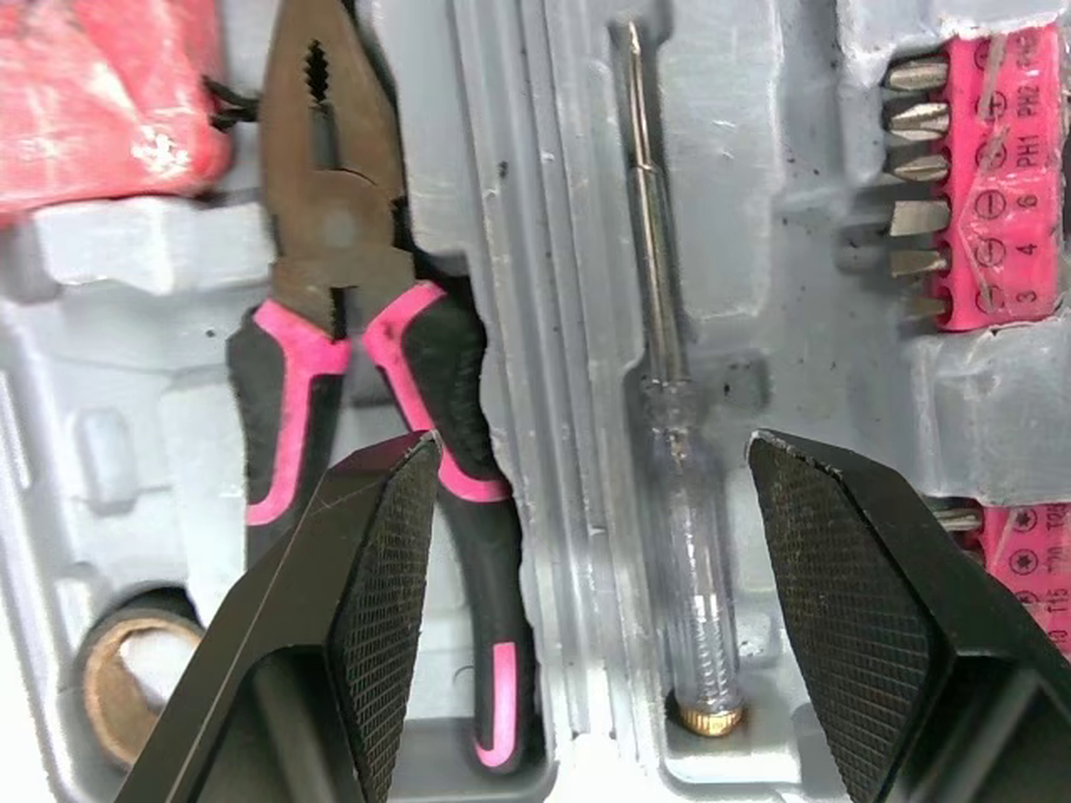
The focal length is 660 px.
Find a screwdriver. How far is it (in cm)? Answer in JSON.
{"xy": [690, 551], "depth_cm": 12.5}
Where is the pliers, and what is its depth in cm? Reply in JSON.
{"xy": [332, 171], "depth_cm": 12.2}
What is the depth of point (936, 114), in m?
0.11
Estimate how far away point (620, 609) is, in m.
0.13
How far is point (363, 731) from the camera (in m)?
0.07
